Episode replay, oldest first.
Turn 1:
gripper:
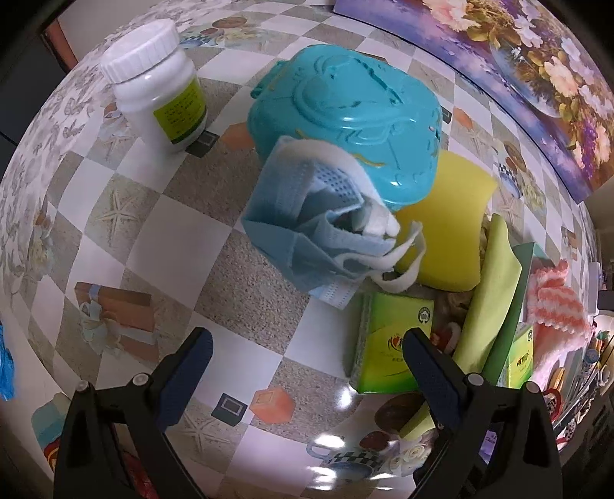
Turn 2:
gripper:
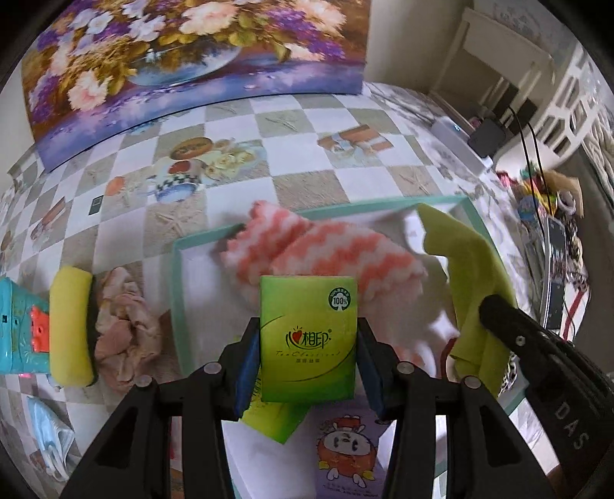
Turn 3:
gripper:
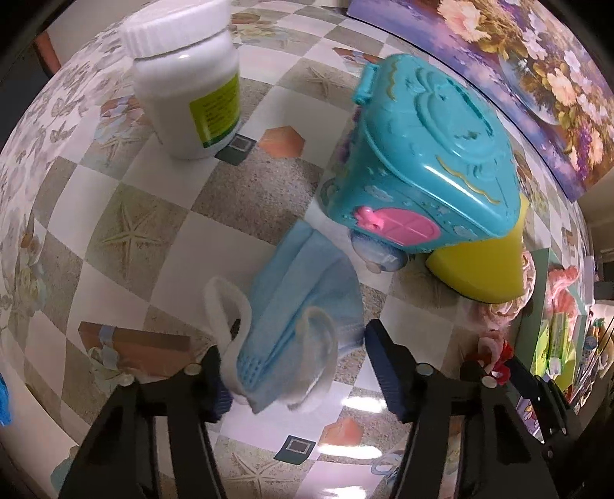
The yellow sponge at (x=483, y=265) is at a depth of 11.8 centimeters.
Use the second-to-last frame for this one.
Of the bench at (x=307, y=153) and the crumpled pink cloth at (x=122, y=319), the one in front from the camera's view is the crumpled pink cloth.
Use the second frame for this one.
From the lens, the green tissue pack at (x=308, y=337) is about 10.3 centimeters away.
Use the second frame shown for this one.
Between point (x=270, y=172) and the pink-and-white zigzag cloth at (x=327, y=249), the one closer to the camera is the pink-and-white zigzag cloth at (x=327, y=249).
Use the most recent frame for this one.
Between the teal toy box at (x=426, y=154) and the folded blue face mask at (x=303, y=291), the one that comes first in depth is the teal toy box.
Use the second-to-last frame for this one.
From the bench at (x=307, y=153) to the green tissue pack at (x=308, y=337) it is 20.8 centimeters.
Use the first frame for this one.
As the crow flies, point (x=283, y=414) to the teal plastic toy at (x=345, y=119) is 17.6 centimeters.
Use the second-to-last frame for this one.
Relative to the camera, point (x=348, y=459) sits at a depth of 10.5 centimeters.
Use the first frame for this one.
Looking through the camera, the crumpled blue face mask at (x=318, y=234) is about 7.7 centimeters away.
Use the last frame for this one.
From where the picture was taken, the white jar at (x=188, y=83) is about 7.2 centimeters away.
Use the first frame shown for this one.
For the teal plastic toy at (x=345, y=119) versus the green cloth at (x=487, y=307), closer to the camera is the teal plastic toy.
